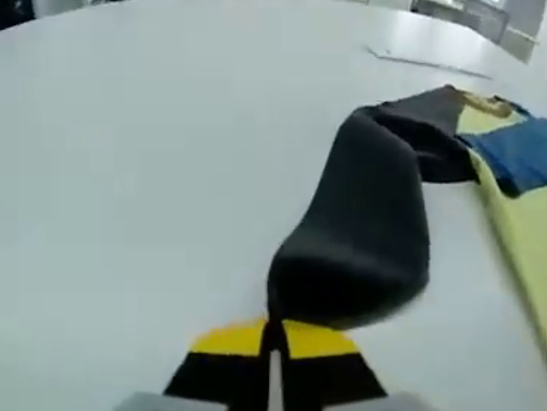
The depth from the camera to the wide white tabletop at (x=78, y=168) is 22 cm.
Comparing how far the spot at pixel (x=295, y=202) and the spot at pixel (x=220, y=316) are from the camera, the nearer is the spot at pixel (x=220, y=316).
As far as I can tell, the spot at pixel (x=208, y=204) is 20 cm from the camera.
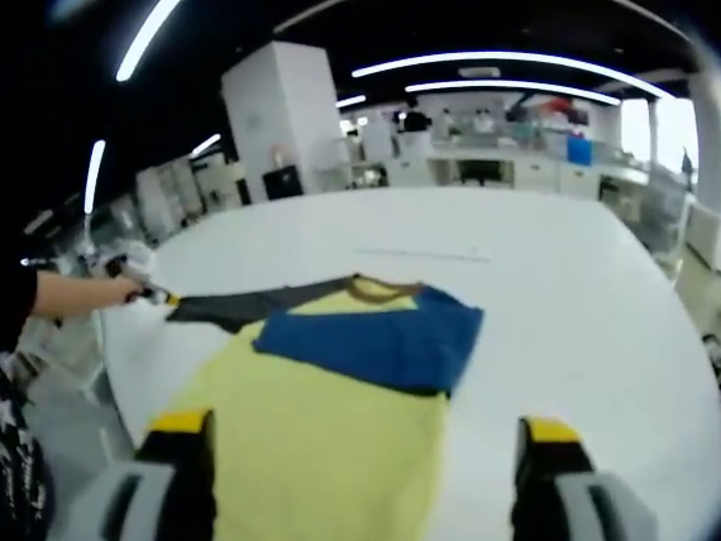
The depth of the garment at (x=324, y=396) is 27 cm.
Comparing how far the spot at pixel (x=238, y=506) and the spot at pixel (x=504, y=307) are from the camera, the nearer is the spot at pixel (x=238, y=506).
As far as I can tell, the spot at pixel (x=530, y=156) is 199 cm from the camera.
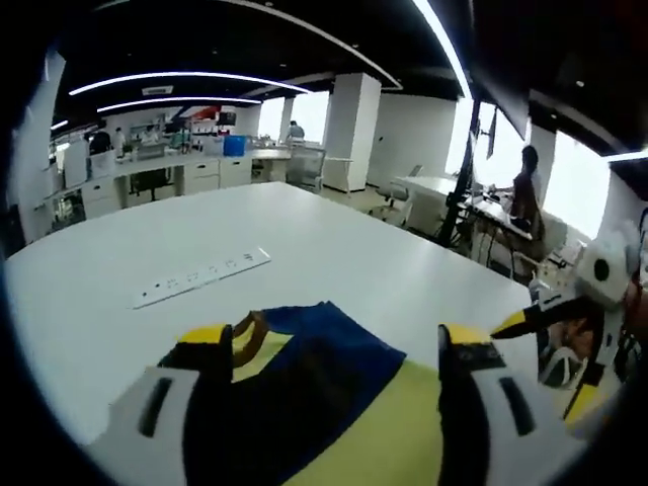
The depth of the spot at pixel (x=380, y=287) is 40 cm.
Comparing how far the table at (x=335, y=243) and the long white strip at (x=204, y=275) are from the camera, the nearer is the long white strip.
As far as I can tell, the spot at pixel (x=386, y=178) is 508 cm from the camera.
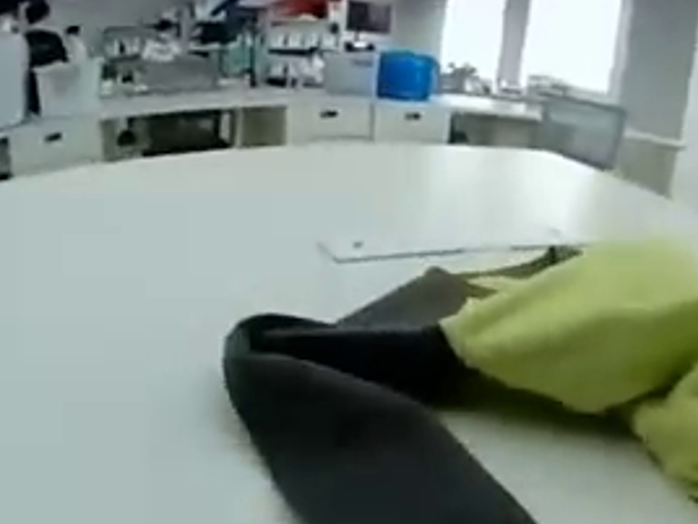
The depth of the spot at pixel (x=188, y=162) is 90 cm.
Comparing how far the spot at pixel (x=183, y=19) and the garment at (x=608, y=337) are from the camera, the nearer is the garment at (x=608, y=337).
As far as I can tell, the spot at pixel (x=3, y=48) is 181 cm from the camera.
